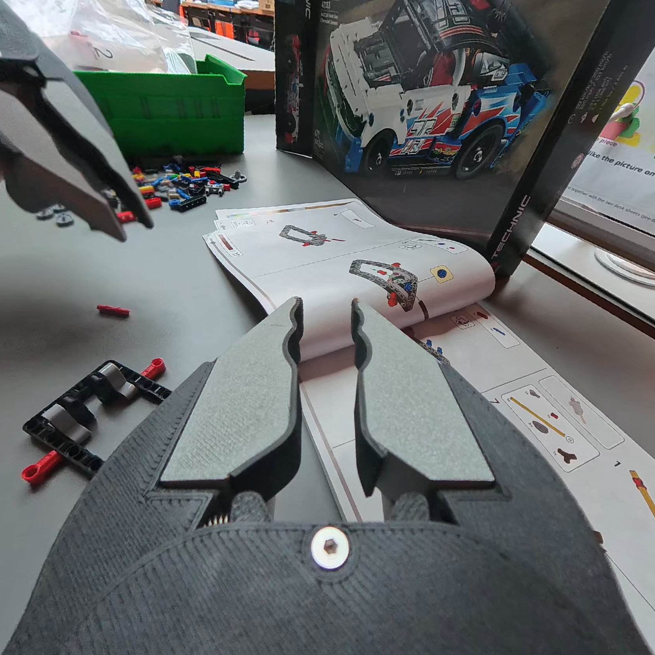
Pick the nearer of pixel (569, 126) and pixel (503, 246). pixel (569, 126)
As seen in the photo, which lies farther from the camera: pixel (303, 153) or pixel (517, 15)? Pixel (303, 153) is more distant.
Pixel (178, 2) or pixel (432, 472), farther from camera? Pixel (178, 2), it's more distant.
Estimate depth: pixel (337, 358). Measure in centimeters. Somewhere near 22.9 centimetres.
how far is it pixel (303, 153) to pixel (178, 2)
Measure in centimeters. The distance is about 307.7 centimetres.
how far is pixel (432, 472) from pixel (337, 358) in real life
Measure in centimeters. It comes to 16.6 centimetres.
